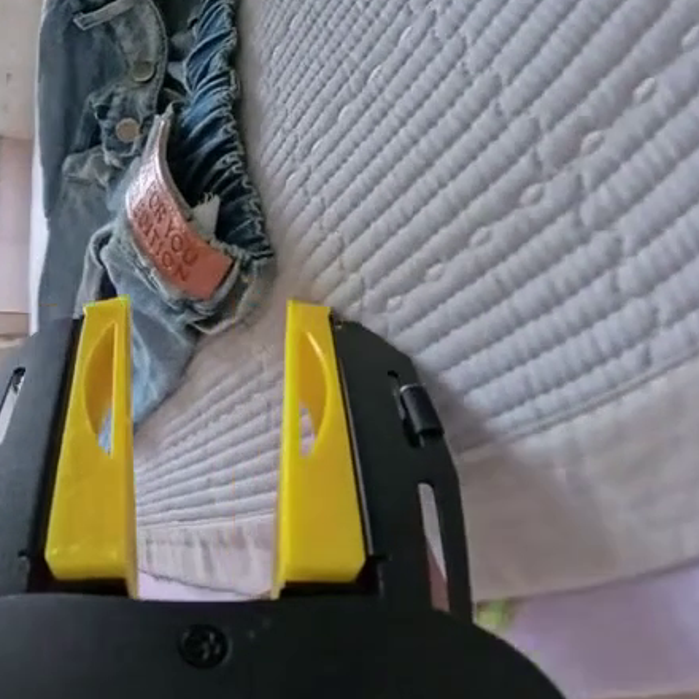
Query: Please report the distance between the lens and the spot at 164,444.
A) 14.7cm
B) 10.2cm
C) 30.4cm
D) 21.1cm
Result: C
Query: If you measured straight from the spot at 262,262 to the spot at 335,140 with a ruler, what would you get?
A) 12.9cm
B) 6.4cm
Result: B
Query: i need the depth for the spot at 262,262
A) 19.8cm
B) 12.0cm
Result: A
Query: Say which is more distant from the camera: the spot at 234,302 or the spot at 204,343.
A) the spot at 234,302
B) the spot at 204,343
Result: B
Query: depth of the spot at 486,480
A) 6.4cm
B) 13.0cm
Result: B
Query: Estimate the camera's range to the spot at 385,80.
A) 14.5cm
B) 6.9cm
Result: A
